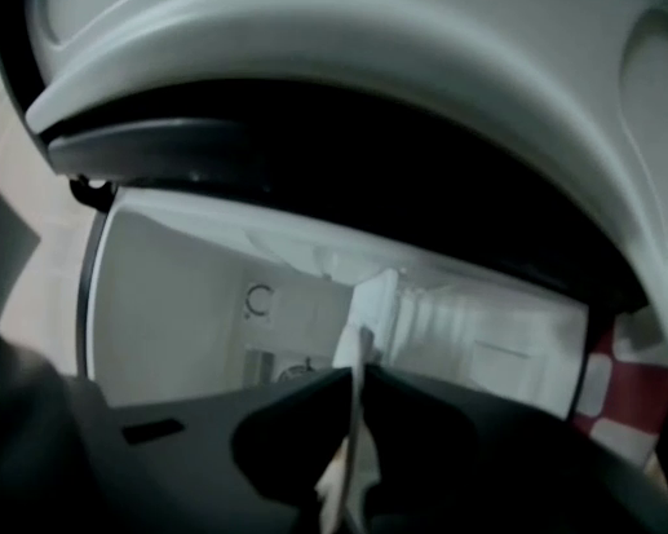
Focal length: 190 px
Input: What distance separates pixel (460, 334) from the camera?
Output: 274mm
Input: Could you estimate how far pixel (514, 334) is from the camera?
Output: 171mm
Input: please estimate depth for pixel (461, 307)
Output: 278mm
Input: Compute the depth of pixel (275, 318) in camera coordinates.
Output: 283mm
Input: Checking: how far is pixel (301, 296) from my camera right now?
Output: 285mm
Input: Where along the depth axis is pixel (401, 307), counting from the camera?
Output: 290mm
